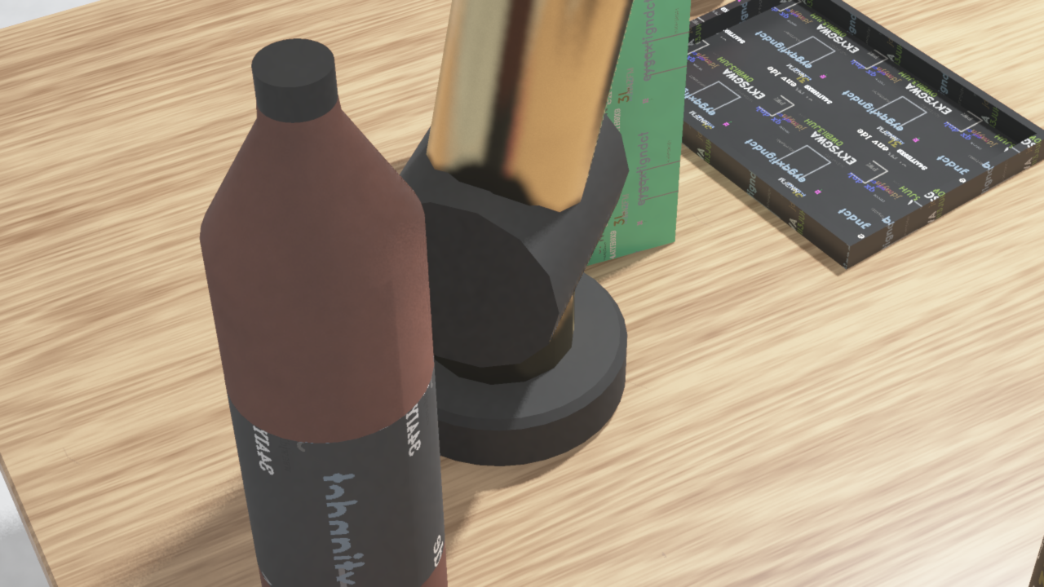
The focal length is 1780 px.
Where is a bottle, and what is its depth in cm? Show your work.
Location: (326, 340)
Edges: (215, 322), (430, 308)
Size in pixels = √((430 - 215)² + (322 - 308)²) = 215 px
Actual size ≈ 8.5 cm
Distance = focal length · actual size / size in pixels = 1780 · 8.5 / 215 = 70.4 cm
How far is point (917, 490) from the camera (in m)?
0.897
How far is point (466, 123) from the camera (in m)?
0.796
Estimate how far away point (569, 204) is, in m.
0.838
